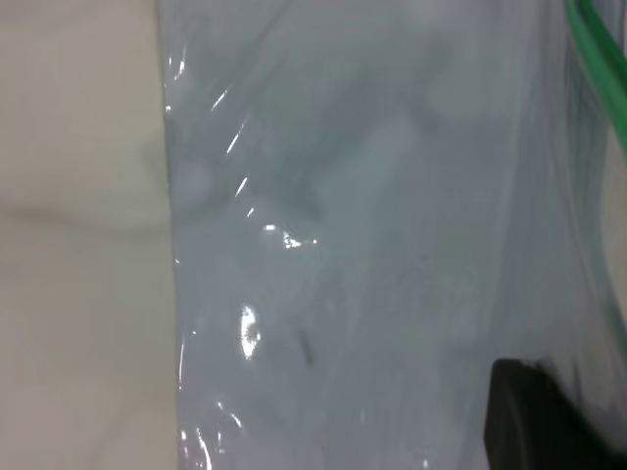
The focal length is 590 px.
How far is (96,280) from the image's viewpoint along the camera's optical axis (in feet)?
0.897

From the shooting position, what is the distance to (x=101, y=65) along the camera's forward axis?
29.9 cm

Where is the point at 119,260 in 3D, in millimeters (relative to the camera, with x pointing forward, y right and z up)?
(273, -86, -10)

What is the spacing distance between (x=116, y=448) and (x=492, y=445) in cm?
18.3

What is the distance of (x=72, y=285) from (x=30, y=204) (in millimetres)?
48

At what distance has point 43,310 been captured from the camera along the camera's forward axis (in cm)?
27.5

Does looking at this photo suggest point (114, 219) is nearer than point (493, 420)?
No

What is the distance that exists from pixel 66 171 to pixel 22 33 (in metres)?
0.086

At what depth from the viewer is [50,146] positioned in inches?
11.62

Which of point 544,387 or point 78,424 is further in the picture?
point 78,424

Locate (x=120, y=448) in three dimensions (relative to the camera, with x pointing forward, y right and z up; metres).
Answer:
(0.253, -0.079, -0.088)

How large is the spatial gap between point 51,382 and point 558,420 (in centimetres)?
23.0

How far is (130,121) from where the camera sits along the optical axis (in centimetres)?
28.9

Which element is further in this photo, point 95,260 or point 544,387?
point 95,260

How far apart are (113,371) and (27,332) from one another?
47 mm

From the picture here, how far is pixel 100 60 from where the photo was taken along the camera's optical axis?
300 millimetres

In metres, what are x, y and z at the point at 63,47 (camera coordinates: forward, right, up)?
(0.307, -0.125, 0.098)

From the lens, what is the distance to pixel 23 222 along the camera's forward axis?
0.288 metres

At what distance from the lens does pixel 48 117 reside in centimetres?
29.9

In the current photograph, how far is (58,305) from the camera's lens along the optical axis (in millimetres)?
275

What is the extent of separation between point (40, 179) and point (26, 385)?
0.319ft
